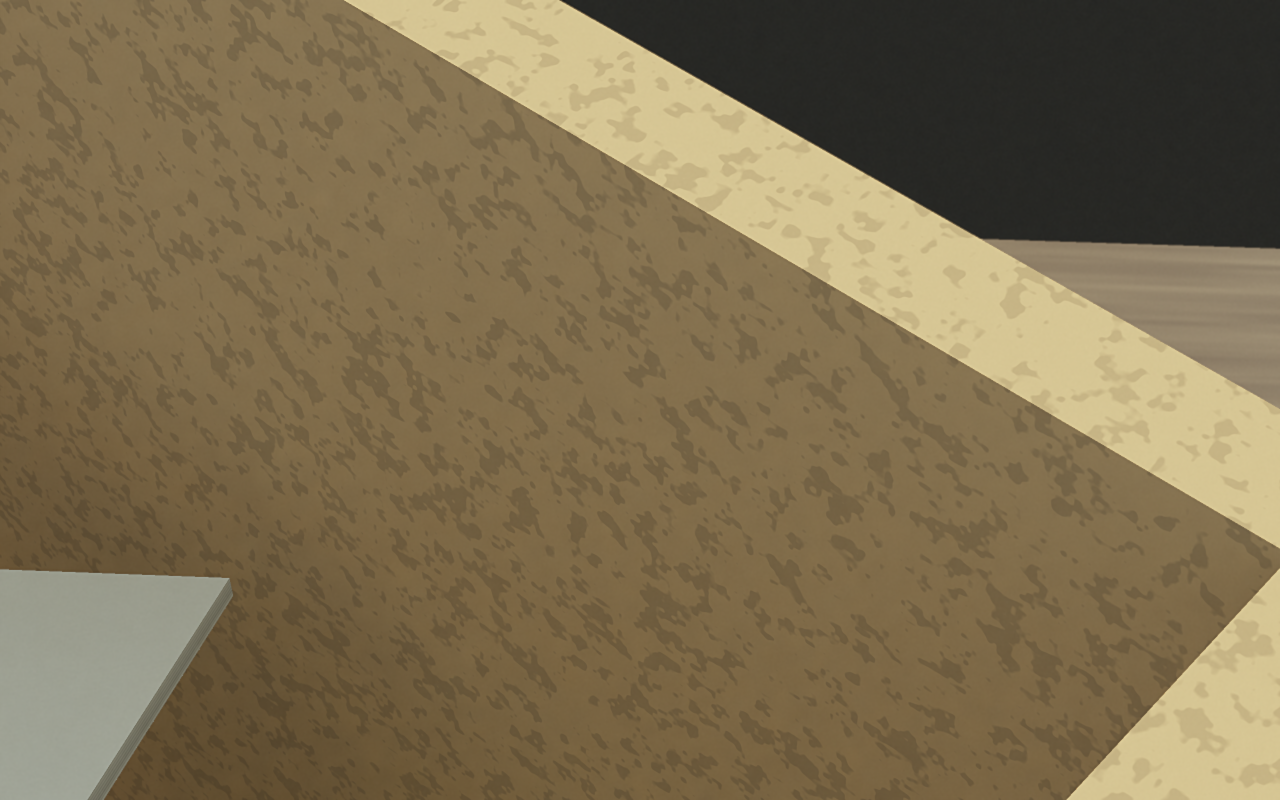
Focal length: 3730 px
I'd like to know the distance between the surface at x=704, y=742 and the surface at x=866, y=485.
1) 21.1 cm 2) 5.9 cm 3) 13.8 cm 4) 9.0 cm
2) 5.9 cm
How far back from the lens is the surface at x=67, y=220?
1) 10.8 cm 2) 42.9 cm 3) 27.1 cm 4) 17.1 cm
2) 42.9 cm
Estimate the camera's range to the surface at x=704, y=742.
1) 40.4 cm 2) 22.7 cm
1) 40.4 cm
Checking: how far is the surface at x=1122, y=86 from my camera right now?
1) 625.5 cm 2) 351.5 cm 3) 197.5 cm 4) 111.0 cm
4) 111.0 cm
If you measured straight from the surface at x=39, y=714 to the surface at x=9, y=797 with a ruler, what would you get in centimeters?
1.5 cm
